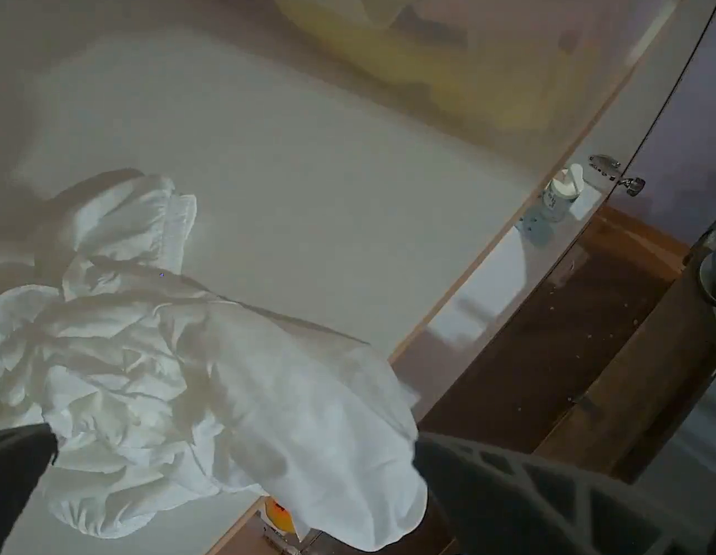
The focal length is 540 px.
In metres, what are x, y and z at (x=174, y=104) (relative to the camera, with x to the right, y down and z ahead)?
(-0.128, -0.128, 0.375)

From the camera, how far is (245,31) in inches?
15.51

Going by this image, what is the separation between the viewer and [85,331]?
0.248 m

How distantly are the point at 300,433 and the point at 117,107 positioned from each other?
29.0 centimetres

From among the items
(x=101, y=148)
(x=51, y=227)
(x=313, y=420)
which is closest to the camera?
(x=313, y=420)

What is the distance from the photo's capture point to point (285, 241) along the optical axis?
32.6 centimetres

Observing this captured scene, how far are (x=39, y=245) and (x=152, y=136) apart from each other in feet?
0.373

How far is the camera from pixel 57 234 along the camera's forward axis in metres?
0.312

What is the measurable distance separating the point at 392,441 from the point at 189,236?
177mm

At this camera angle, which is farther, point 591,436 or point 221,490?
point 591,436

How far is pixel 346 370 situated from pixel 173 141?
0.694 ft

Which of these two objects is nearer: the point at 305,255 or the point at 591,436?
the point at 305,255

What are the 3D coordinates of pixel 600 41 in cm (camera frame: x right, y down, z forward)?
(11.2, -10.6, 25.2)

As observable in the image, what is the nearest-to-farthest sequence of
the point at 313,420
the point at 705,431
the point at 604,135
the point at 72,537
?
1. the point at 313,420
2. the point at 72,537
3. the point at 705,431
4. the point at 604,135

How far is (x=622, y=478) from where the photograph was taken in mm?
810

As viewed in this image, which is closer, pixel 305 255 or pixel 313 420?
pixel 313 420

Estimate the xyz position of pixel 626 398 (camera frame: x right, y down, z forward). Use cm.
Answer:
(42.2, 18.7, 88.1)

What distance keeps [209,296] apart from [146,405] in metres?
0.063

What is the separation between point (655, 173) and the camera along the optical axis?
40.96 inches

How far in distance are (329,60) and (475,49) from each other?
11.7cm

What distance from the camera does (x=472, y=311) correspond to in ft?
3.571

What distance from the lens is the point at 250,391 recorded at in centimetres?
23.8

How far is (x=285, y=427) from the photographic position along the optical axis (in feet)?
0.772
